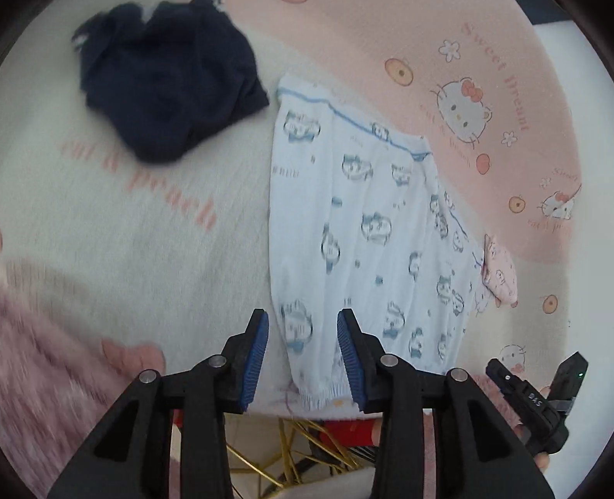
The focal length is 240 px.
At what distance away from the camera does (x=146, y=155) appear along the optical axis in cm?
14.0

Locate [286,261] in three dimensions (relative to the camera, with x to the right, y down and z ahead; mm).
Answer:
(-16, 9, 189)

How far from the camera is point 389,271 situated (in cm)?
25.0

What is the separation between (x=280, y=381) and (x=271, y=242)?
0.115 m

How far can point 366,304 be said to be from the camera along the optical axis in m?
0.227

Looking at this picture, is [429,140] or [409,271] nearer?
[409,271]

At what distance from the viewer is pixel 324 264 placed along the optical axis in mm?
205

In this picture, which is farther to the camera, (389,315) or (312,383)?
(389,315)

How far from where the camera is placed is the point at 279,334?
18.1 centimetres

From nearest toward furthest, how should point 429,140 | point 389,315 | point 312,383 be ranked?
point 312,383 → point 389,315 → point 429,140

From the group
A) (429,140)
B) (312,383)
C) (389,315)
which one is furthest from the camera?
(429,140)

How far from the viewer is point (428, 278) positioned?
0.303 m

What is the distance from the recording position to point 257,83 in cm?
19.4

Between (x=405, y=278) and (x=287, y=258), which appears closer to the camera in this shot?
(x=287, y=258)

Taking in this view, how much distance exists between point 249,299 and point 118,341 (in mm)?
109

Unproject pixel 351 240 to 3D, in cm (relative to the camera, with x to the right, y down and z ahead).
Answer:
(4.3, -0.8, 22.9)

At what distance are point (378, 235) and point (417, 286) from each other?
99 mm

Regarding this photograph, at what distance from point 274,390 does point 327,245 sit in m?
0.134

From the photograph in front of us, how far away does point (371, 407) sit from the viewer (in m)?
0.064

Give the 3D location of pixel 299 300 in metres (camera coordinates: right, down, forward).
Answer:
(-0.006, 0.040, 0.187)

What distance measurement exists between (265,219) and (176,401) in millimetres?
152

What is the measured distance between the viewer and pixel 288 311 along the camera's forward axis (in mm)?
182
